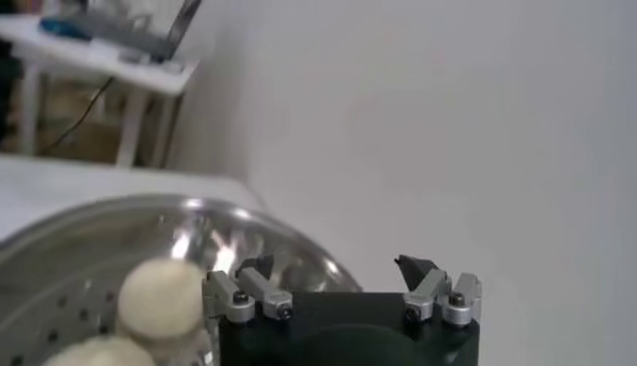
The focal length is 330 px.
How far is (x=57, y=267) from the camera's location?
0.940 feet

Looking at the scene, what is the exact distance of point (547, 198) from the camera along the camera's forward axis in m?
0.355

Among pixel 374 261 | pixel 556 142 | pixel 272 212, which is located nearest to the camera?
pixel 556 142

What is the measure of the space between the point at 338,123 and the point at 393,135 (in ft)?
0.479

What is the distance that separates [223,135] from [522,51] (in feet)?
3.143

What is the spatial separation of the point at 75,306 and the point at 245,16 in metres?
1.018

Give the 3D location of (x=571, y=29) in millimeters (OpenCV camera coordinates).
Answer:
(267, -166, 345)

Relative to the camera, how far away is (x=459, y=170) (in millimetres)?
440

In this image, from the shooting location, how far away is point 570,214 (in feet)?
1.106

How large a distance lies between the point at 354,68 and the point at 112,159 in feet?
5.759

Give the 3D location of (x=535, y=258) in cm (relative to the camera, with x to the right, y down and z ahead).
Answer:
(23.9, 8.2, 36.1)

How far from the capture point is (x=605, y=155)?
318 millimetres

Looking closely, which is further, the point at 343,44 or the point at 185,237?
the point at 343,44

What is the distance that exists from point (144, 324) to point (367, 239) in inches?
14.63

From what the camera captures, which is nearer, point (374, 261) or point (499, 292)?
point (499, 292)

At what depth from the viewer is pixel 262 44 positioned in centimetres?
94.7

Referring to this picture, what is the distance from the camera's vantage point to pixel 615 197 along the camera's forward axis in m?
0.310

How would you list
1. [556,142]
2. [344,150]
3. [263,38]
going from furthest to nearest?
[263,38]
[344,150]
[556,142]

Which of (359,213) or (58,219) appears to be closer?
(58,219)

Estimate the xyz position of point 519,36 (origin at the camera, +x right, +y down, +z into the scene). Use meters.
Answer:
(0.236, -0.178, 0.387)

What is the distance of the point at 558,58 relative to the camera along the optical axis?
35.3cm

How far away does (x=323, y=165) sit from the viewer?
0.677 m

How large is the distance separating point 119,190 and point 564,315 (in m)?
0.714
